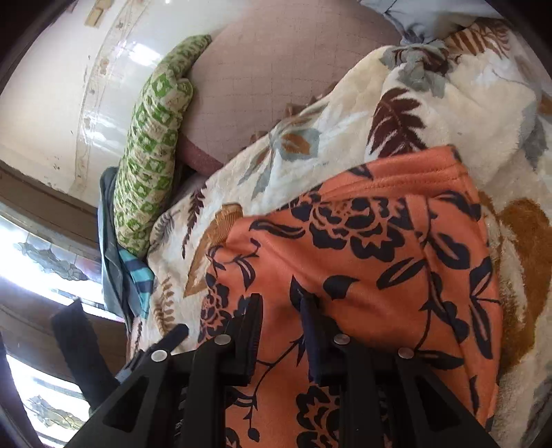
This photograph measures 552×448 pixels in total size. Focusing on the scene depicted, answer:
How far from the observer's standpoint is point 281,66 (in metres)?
0.26

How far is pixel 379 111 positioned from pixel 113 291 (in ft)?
2.49

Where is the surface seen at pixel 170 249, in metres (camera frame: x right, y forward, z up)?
(-0.256, 0.449, -0.016)

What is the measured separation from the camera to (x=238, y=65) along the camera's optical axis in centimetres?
26.5

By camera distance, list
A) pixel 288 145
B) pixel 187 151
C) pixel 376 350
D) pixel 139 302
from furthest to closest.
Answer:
pixel 139 302 → pixel 187 151 → pixel 288 145 → pixel 376 350

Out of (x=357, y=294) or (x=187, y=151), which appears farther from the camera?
(x=187, y=151)

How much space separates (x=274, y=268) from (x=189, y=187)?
18.39 inches

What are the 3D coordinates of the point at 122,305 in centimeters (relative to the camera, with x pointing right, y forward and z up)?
(-52.9, 54.6, -21.2)

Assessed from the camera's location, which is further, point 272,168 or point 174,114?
point 174,114

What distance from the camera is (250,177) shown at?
301 millimetres

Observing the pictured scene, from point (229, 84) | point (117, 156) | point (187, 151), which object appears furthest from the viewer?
point (117, 156)

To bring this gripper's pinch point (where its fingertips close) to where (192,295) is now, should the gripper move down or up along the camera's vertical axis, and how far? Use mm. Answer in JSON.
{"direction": "down", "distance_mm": 48}

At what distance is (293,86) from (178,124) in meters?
0.23

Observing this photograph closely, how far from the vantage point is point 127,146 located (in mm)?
357

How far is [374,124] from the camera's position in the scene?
0.473 feet

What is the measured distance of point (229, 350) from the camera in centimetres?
7.4

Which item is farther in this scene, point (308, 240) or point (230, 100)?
point (230, 100)

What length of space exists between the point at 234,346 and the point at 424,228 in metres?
0.10

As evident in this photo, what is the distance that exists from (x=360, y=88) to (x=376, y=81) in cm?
2.2

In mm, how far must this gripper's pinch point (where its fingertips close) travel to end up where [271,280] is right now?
15

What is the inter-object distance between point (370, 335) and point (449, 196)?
0.07 m

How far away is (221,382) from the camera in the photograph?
61 mm

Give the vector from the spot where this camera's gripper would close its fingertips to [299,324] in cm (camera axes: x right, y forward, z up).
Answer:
(1.0, -1.7, -0.9)

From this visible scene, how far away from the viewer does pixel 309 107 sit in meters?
0.25

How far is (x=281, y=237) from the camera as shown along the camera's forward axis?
13.2 centimetres

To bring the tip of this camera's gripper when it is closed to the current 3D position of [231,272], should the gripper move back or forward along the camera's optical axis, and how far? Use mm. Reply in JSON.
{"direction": "forward", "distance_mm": 33}

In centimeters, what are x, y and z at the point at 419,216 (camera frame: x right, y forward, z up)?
(6.7, 8.5, 1.2)
